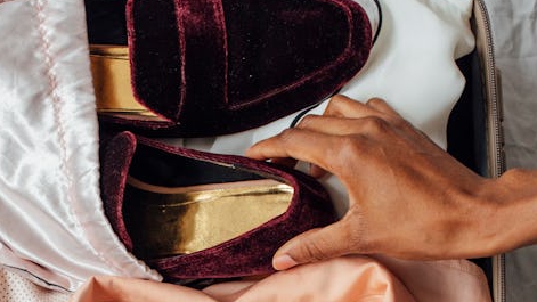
**How much distance separates the camera from the pair of velvet loafers, in inches?**
38.9

**Estimate how far the pair of velvet loafers at pixel (212, 95) lies from the burgundy velvet loafer at pixel (219, 54) in the physical scene. Measure in inches.**
1.1

